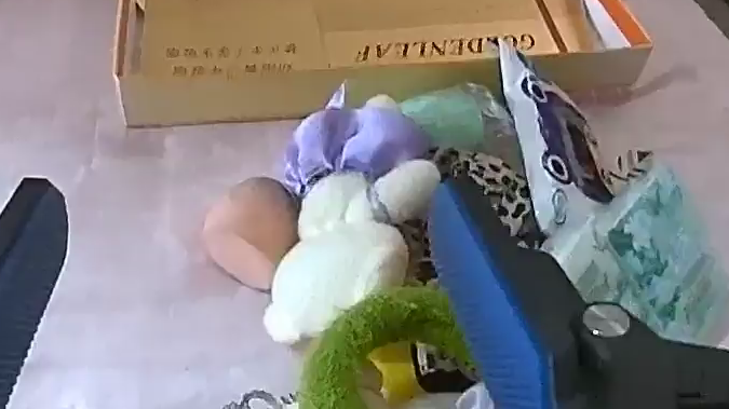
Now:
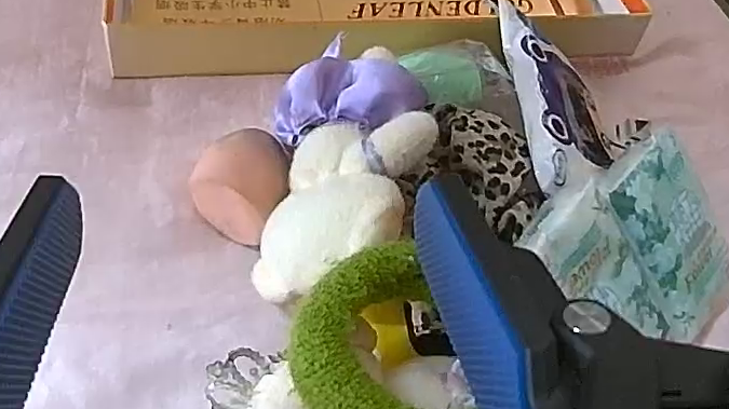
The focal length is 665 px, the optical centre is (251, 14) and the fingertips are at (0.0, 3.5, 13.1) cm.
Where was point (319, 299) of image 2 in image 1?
[328, 346]
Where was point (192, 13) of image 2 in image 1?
[201, 60]
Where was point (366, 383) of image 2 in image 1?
out of view
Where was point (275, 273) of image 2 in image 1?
[286, 317]
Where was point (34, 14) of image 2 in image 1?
[46, 66]
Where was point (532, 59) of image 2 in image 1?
[533, 101]
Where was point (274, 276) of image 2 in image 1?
[285, 320]
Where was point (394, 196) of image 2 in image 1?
[398, 244]
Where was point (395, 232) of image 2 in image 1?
[400, 279]
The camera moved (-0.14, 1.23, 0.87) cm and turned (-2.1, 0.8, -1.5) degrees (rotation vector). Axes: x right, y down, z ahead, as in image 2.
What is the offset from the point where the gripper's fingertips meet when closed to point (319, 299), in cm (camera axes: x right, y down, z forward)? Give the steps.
Match in image 1: (328, 346)
Lens distortion: too large to triangulate
Depth by eye ≈ 16.8 cm
Right of the camera ≈ 1.9 cm
Down from the camera ≈ 7.7 cm
From the fingertips = (right, down, depth) - fingertips = (1.9, 7.7, 16.8) - (0.0, 3.5, 13.1) = (1.9, 4.2, 3.7) cm
Between the fingers? no
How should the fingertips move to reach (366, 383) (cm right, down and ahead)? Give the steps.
Match in image 1: out of view, so can't triangulate
Depth by eye ≈ 14.6 cm
Right of the camera ≈ 2.9 cm
Down from the camera ≈ 9.2 cm
From the fingertips = (right, down, depth) - fingertips = (2.9, 9.2, 14.6) - (0.0, 3.5, 13.1) = (2.9, 5.7, 1.5) cm
Between the fingers? no
